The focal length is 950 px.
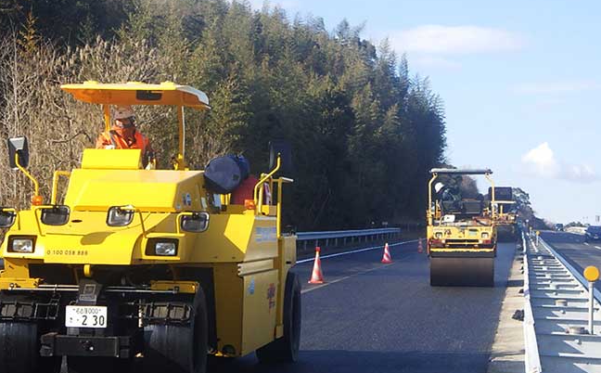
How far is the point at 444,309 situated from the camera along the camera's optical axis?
51.9 ft

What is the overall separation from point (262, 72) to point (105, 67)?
30.0m

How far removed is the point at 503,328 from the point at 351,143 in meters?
52.1

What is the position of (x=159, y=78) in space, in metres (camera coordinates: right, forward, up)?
(-4.35, 29.54, 3.35)

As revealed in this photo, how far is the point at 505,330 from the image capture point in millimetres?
13021

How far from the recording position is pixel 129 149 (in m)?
8.32

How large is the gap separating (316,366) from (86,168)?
3.19m

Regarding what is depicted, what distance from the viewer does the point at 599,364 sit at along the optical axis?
25.8 ft

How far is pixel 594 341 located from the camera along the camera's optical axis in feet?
30.7

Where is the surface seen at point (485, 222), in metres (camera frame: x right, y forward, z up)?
(4.22, 21.62, -0.81)

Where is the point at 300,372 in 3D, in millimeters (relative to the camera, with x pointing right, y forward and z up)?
(-4, 9247, -1807)

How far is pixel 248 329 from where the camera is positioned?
7737 mm

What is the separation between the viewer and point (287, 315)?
31.1 feet

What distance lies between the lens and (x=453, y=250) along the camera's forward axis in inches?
811

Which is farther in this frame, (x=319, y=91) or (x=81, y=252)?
(x=319, y=91)

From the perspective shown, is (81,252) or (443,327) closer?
(81,252)

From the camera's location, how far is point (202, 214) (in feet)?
22.7

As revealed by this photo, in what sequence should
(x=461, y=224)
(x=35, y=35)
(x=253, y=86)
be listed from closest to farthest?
1. (x=461, y=224)
2. (x=35, y=35)
3. (x=253, y=86)

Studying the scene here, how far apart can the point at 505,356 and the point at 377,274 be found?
1440cm

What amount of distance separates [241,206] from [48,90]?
64.5 feet

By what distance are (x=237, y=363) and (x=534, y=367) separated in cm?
382

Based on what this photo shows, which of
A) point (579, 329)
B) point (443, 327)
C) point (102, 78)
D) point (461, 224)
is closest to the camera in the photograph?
point (579, 329)

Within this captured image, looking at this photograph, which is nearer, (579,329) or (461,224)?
(579,329)
